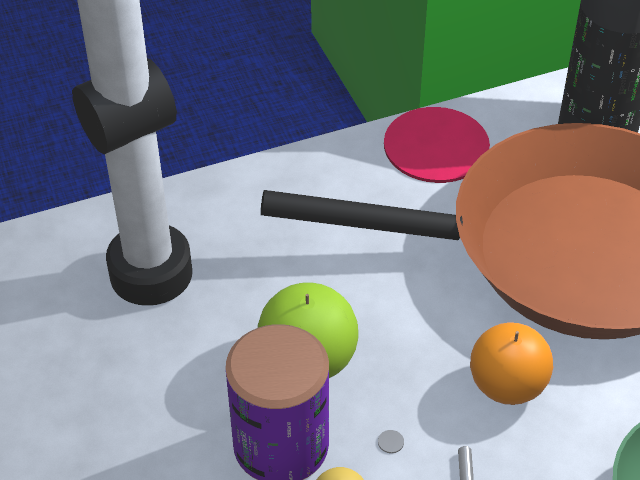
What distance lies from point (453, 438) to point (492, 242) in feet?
0.681

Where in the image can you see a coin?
(390, 441)

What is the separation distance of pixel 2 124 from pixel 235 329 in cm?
163.1

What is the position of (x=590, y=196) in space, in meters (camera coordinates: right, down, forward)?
(0.248, -0.040, 1.144)

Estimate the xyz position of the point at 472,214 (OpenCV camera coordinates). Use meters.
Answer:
(0.134, -0.022, 1.102)

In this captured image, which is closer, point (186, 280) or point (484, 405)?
point (484, 405)

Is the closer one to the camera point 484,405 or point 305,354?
point 305,354

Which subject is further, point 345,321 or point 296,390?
point 345,321

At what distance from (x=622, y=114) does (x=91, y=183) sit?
147.5 cm

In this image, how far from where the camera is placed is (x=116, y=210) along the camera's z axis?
1010 millimetres

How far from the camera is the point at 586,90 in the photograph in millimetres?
1133

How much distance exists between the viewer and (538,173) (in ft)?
3.795

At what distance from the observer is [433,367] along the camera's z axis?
3.350 ft

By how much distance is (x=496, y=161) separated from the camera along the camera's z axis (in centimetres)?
113.1

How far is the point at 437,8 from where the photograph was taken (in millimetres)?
2075

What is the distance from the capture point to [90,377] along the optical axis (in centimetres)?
101.5

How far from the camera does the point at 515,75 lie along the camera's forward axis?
2.265 metres

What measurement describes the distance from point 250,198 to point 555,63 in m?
1.269
